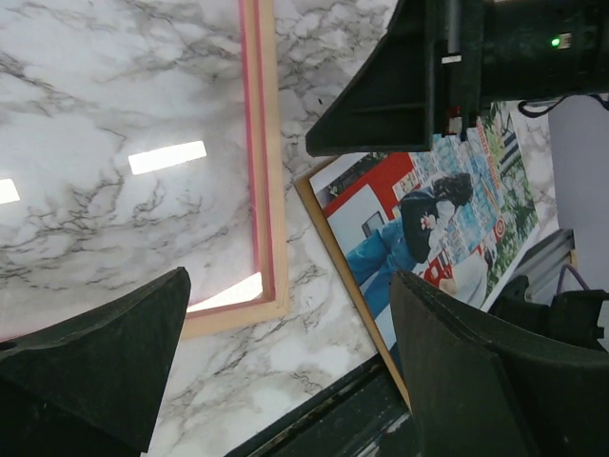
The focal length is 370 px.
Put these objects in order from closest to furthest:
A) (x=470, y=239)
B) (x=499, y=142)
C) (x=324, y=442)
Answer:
(x=324, y=442) < (x=470, y=239) < (x=499, y=142)

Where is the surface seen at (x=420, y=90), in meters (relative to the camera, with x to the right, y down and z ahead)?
(0.061, -0.076, 0.199)

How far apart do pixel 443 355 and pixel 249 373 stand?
241mm

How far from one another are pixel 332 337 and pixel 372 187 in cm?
15.4

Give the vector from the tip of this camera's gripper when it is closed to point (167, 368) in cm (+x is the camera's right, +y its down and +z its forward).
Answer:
(-4.1, 2.7, -2.3)

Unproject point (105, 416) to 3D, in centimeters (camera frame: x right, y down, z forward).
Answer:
(-4.7, 4.3, 8.6)

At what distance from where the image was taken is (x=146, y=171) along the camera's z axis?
0.832 feet

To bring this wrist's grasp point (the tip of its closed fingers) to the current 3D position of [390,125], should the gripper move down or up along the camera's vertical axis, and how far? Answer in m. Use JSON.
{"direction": "up", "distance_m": 0.080}

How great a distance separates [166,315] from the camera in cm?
12.6

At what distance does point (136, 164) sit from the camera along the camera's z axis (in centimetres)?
25.0

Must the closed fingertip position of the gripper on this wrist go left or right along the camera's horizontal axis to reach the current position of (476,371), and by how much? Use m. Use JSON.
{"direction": "right", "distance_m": 0.041}

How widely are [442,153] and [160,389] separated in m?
0.421

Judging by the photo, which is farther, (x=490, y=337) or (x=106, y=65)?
(x=106, y=65)

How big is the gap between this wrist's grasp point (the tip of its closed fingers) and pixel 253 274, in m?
0.160

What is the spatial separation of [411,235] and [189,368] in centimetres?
26.8

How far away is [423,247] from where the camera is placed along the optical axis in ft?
1.413

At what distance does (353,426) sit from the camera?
377 millimetres

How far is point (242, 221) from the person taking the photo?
0.977 feet

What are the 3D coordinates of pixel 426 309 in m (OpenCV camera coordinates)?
(0.034, 0.022, 0.106)

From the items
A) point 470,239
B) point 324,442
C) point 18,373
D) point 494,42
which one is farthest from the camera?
point 470,239

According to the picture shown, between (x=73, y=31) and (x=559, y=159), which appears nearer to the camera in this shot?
(x=73, y=31)

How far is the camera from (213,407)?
28.6cm

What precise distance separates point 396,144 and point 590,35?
0.361 feet

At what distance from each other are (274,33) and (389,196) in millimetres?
192

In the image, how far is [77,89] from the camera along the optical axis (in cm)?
22.8

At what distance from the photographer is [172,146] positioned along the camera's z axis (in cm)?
26.4

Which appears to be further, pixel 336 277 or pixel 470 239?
pixel 470 239
